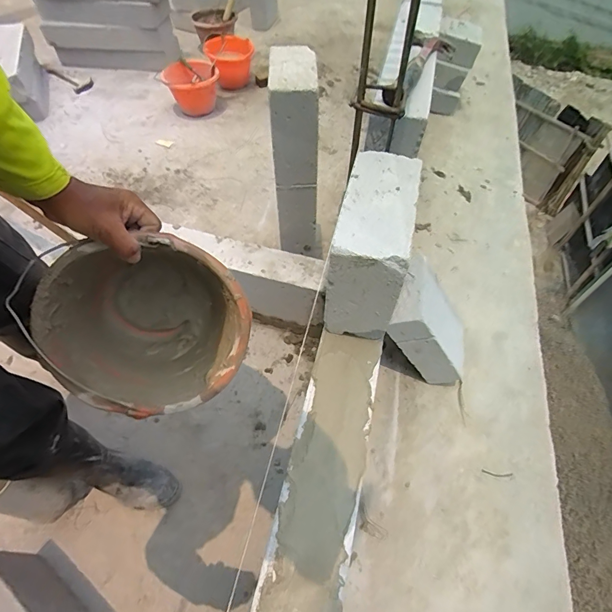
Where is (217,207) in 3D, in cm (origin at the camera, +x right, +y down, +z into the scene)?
(-33.5, -37.5, 145.9)

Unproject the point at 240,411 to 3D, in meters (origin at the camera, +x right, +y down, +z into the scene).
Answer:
(-0.173, 0.278, 1.018)

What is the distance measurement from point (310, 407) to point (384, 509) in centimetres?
48.2

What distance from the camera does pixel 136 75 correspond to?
2.049 meters

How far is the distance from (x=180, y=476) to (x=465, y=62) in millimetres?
2007

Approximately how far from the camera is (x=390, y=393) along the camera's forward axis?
105.3cm

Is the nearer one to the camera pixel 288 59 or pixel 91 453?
pixel 91 453

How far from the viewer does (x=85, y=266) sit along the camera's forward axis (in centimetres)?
59.7

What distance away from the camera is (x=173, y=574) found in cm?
81.2

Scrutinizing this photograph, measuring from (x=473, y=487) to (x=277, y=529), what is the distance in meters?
0.655

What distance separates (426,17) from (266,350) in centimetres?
96.0

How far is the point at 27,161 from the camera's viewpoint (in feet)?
1.205

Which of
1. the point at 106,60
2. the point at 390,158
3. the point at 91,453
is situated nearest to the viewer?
the point at 390,158

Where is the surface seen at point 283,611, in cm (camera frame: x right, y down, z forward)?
(-2.5, 33.9, 42.6)

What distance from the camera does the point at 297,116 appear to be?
779 millimetres

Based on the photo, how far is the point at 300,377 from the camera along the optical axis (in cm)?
107.3

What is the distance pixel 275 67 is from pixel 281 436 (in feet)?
2.766

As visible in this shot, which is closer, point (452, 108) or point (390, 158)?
point (390, 158)

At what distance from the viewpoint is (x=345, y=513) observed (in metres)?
0.481

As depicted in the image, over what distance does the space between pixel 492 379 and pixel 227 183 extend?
3.863ft

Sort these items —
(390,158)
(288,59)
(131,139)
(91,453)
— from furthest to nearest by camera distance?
(131,139)
(288,59)
(91,453)
(390,158)

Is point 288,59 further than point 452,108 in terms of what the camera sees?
No

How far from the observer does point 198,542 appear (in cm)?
84.7
